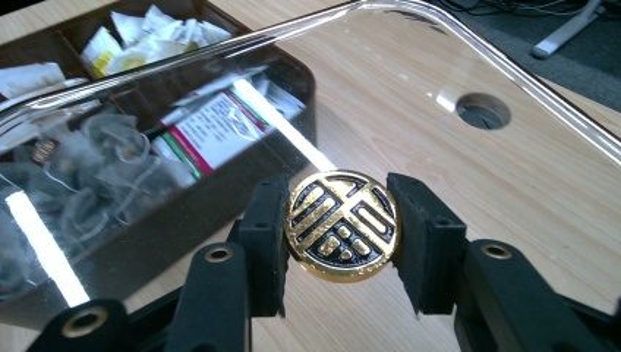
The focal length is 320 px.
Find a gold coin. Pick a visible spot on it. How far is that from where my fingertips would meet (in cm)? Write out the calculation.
Where the fingertips would meet: pixel (335, 194), depth: about 11.2 cm
Gold coin: pixel (341, 222), depth: about 8.8 cm
Ahead = object depth - fingertip depth = 8.8 - 11.2 = -2.4 cm
Right of the fingertips: about 0.0 cm
Down from the fingertips: about 0.6 cm
Distance = sqrt(ahead^2 + right^2 + down^2) = sqrt((-2.4)^2 + 0.0^2 + 0.6^2) = 2.5 cm
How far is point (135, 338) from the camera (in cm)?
5.8
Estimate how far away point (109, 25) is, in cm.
32.2
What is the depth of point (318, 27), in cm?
39.2
